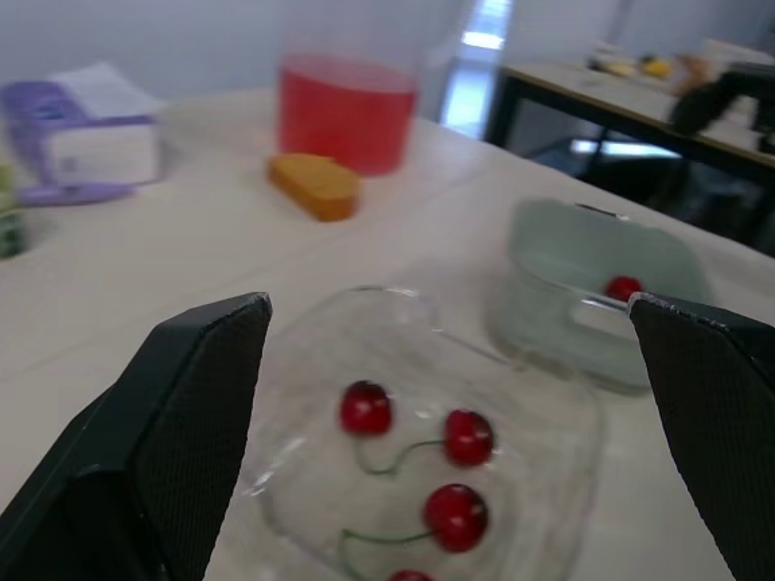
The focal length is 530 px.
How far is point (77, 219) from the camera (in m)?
0.433
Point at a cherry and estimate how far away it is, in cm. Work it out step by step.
Pixel: (454, 511)
Edges: (433, 493), (479, 540)
Size in pixels = sqrt((479 - 433)**2 + (540 - 493)**2) = 66 px
Real size ~ 3.0 cm
Distance = focal length * real size / size in pixels = 530 * 3.0 / 66 = 24.1 cm
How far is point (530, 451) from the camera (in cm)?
32.3
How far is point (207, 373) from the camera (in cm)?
7.1
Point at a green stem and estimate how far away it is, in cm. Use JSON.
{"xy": [365, 466], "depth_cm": 28.7}
